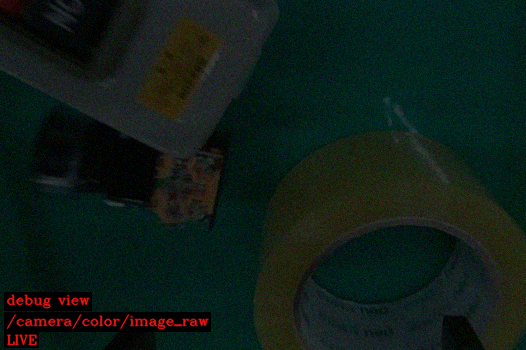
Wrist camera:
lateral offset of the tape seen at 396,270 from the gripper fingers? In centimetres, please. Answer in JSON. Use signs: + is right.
{"right_cm": 4.2}

